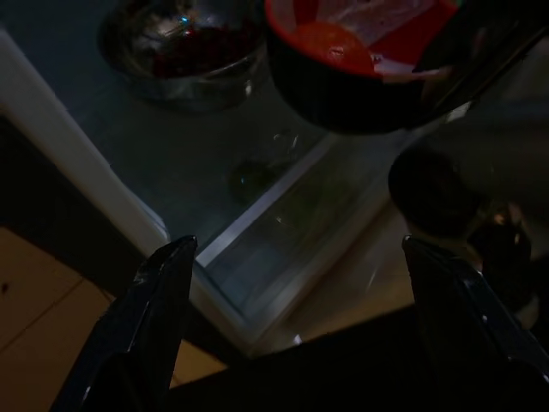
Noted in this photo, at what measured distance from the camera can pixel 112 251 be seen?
0.614 ft

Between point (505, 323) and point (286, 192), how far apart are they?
405 mm

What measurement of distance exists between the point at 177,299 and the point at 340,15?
27.6cm

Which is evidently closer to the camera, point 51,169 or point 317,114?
point 51,169

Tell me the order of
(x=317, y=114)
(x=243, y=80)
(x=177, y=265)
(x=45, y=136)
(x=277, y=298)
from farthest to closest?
(x=277, y=298) → (x=243, y=80) → (x=317, y=114) → (x=45, y=136) → (x=177, y=265)

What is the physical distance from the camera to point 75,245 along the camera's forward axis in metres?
0.171

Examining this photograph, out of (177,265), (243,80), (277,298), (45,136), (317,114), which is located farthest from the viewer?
(277,298)

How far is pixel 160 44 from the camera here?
35.6cm

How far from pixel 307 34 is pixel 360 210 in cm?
31.7

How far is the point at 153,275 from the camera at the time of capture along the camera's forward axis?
0.260ft

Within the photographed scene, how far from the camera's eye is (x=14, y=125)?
4.59 inches

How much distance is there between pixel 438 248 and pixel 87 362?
8.5cm

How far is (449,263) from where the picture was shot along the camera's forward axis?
83 millimetres

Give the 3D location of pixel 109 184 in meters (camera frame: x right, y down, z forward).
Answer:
(-0.076, -0.010, 0.157)

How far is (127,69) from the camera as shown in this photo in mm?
341

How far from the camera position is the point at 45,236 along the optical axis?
0.156m

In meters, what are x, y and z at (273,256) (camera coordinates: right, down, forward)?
(-0.006, 0.069, 0.482)

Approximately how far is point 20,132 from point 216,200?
0.302 m

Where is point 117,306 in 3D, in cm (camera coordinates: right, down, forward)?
(-3.3, 2.1, 7.2)

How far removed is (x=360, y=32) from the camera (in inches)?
11.42

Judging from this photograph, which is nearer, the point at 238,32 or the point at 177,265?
the point at 177,265

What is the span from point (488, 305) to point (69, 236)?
6.69 inches

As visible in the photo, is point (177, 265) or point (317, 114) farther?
point (317, 114)
